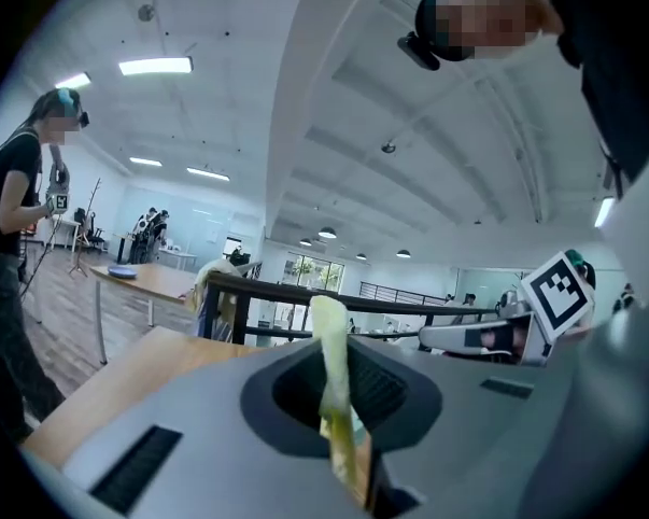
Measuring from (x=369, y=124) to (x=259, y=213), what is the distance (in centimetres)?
380.9

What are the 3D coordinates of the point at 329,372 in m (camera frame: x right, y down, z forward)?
(0.003, 0.071, 0.091)

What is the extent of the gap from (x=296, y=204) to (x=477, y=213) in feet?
18.399

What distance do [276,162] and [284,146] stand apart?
1.044ft

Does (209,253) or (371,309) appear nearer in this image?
(371,309)

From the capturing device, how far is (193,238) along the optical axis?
3809mm

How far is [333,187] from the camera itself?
420.8cm

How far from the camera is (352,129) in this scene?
7.805 feet

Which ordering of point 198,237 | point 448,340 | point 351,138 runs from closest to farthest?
point 448,340, point 351,138, point 198,237

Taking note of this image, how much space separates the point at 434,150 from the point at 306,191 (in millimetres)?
3337

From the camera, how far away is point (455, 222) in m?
4.117

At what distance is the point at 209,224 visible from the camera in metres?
4.082

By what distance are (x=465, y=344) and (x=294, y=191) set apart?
5.009m

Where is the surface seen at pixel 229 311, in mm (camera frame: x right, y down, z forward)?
(-474, 263, 738)

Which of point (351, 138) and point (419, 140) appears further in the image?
point (351, 138)

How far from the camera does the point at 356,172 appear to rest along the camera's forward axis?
135.09 inches

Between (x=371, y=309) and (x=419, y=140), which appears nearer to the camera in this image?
(x=371, y=309)

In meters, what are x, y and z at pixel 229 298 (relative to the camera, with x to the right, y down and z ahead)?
(-0.459, 0.192, 0.723)

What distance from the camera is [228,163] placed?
3773 mm

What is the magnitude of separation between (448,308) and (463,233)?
4543mm

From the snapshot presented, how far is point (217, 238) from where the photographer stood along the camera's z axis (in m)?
4.178

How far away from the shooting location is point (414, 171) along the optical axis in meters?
2.955

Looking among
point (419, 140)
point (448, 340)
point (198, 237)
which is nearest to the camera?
point (448, 340)
